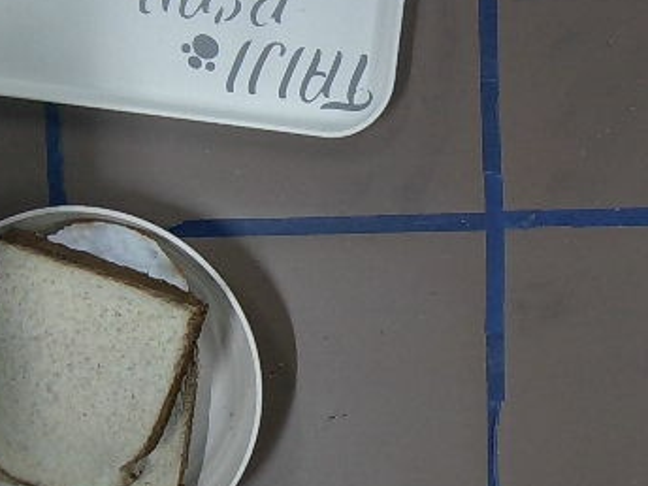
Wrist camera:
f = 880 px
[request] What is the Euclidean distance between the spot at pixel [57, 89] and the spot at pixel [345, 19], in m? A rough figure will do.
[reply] 0.16
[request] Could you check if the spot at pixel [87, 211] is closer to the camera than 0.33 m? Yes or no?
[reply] no
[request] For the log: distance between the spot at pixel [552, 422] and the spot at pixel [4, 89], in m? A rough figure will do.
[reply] 0.35
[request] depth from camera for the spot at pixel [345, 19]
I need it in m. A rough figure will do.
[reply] 0.48
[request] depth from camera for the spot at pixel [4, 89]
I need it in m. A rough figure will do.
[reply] 0.50
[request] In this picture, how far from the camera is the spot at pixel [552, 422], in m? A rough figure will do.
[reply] 0.48
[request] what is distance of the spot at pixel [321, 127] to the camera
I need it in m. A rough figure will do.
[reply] 0.48
